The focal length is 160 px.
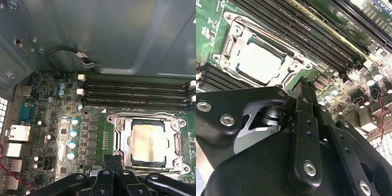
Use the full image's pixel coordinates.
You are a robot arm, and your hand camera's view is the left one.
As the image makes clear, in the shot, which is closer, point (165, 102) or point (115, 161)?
point (115, 161)

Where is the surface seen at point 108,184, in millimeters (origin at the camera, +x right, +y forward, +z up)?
(6, 95, -52)

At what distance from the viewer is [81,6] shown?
0.127 meters

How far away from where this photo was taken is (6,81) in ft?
0.525

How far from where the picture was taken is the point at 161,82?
0.222 meters

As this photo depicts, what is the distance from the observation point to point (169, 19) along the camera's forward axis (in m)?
0.130

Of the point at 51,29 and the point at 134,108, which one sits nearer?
the point at 51,29

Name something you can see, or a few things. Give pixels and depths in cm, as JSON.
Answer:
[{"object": "cpu cover", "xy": [125, 143], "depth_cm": 19.5}, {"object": "grey case wall", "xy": [107, 33], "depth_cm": 15.6}]

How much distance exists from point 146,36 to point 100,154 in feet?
0.465

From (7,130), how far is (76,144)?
0.080 m

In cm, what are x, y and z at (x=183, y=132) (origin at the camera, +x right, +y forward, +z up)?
(11.0, 20.3, -4.5)

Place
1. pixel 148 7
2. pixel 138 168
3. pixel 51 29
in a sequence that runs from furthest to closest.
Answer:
pixel 138 168 > pixel 51 29 > pixel 148 7

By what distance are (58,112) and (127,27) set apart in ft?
0.438

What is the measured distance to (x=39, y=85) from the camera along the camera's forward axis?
0.744ft

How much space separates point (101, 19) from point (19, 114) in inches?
5.82

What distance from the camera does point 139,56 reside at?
0.618ft

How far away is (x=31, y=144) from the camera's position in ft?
0.658

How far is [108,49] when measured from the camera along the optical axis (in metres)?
0.181
